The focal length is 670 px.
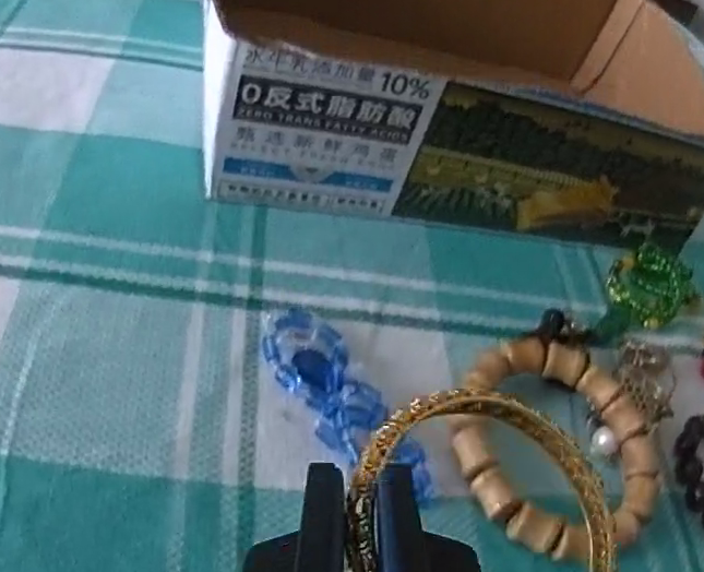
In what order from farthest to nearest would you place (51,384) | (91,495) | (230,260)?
1. (230,260)
2. (51,384)
3. (91,495)

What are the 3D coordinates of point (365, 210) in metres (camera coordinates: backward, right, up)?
(-0.311, 0.006, 0.035)

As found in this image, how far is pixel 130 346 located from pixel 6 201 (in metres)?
0.095

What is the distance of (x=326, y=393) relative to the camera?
0.231m

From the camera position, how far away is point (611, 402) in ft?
0.811

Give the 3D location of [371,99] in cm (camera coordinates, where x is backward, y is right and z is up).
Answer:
(-26.5, 0.8, 7.5)

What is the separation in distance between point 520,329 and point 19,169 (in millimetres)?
235

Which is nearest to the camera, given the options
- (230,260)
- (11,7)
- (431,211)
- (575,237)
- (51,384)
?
(51,384)

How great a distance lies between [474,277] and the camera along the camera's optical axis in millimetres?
306

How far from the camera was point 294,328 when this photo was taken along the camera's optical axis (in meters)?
0.249

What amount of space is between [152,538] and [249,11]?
0.347 metres

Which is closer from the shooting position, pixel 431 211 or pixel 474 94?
pixel 474 94

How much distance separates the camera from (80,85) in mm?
329

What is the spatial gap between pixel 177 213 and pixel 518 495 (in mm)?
179

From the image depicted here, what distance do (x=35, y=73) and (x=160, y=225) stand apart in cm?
13.9

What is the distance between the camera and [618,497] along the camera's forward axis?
0.241 meters

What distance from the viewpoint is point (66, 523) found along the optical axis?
0.179m

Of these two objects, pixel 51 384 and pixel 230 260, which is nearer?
pixel 51 384

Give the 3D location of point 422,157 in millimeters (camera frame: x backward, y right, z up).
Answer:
(-291, 31, 56)

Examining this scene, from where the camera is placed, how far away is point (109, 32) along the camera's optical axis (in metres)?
0.373

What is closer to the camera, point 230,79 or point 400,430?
point 400,430

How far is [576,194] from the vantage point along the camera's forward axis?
0.318 metres

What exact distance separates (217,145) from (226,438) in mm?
124
